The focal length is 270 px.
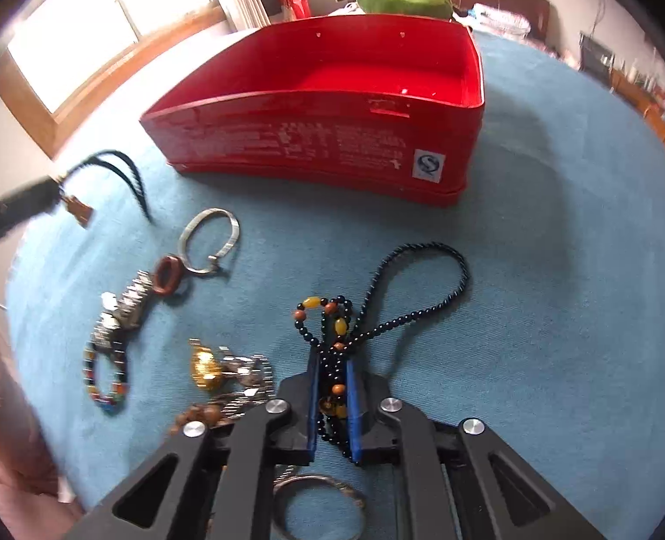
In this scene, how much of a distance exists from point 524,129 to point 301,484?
308 mm

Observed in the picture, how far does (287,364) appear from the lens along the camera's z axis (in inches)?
4.88

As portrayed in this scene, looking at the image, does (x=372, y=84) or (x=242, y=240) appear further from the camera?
(x=372, y=84)

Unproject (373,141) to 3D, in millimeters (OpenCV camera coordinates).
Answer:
(19, -61, 116)

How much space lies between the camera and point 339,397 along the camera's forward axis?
98 millimetres

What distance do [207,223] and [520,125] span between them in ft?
0.910

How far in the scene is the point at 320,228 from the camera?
0.152 meters

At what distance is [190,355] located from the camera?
133 millimetres

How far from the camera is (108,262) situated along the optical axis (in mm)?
177

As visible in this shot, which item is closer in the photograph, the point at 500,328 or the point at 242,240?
the point at 500,328

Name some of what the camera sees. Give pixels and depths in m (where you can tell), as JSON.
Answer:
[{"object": "brown ring", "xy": [168, 274]}, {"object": "key ring", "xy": [319, 512]}, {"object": "gold pendant", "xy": [205, 368], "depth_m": 0.117}, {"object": "dark bead necklace", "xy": [411, 294]}, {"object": "silver bangle", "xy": [210, 242]}]

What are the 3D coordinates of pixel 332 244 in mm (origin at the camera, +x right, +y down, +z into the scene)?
(0, -14, 147)

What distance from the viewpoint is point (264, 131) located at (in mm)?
131

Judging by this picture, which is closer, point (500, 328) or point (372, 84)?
point (500, 328)

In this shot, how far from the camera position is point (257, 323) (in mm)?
135

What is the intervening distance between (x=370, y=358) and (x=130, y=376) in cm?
15.7

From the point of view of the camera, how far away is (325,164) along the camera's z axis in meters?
0.142
